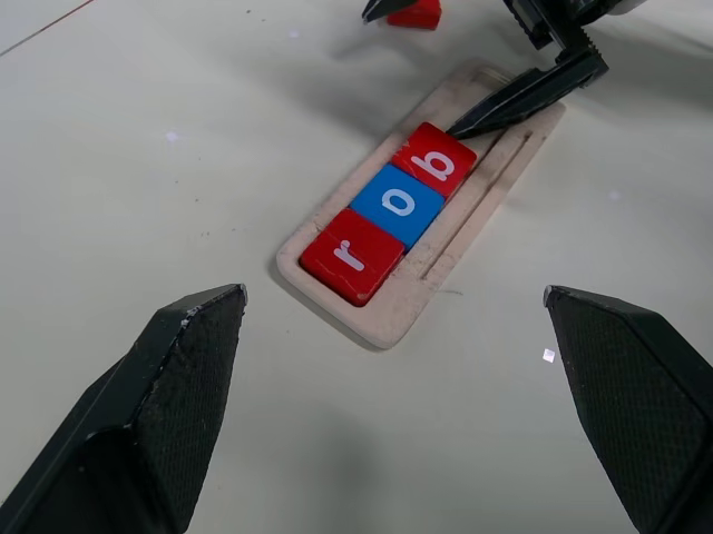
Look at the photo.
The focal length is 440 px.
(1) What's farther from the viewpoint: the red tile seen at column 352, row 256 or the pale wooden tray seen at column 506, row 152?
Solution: The pale wooden tray.
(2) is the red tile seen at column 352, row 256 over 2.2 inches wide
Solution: No.
